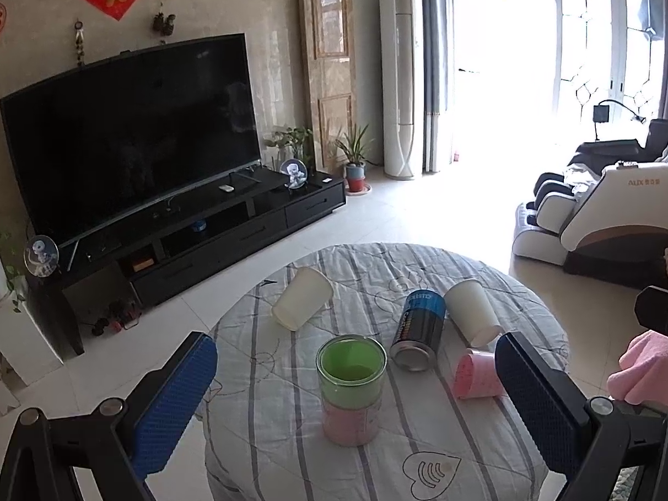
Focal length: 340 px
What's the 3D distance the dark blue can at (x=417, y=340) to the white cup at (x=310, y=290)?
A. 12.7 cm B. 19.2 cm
B. 19.2 cm

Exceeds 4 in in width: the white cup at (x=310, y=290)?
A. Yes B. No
B. No

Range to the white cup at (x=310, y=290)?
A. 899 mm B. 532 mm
B. 532 mm

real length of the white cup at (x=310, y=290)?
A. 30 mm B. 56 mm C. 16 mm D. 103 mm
D. 103 mm

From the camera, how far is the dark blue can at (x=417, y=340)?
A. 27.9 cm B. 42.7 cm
B. 42.7 cm

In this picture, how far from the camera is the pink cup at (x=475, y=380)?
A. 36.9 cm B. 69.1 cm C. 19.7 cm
A. 36.9 cm

